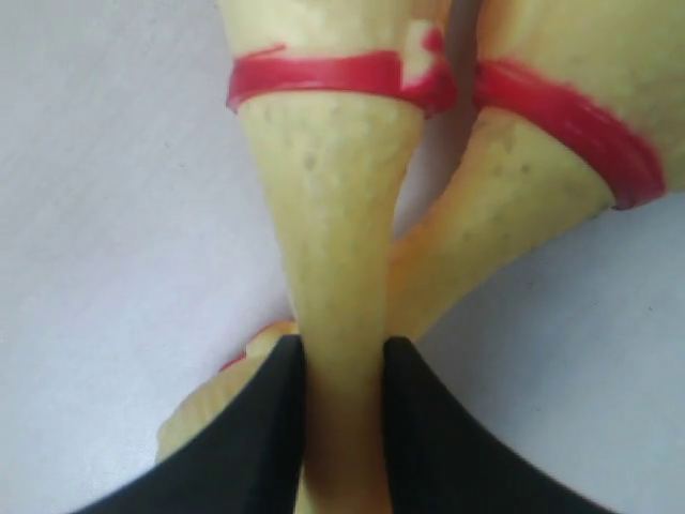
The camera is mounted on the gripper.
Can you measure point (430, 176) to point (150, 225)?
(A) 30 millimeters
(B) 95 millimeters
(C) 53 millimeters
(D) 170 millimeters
(B) 95 millimeters
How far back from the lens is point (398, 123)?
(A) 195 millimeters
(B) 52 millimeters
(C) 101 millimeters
(C) 101 millimeters
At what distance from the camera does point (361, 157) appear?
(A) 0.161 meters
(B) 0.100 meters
(B) 0.100 meters
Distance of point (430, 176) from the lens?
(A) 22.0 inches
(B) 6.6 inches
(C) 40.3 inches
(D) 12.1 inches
(B) 6.6 inches
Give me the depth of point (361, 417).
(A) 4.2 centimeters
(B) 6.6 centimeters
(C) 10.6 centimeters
(C) 10.6 centimeters
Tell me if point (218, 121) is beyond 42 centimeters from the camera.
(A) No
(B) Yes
(A) No
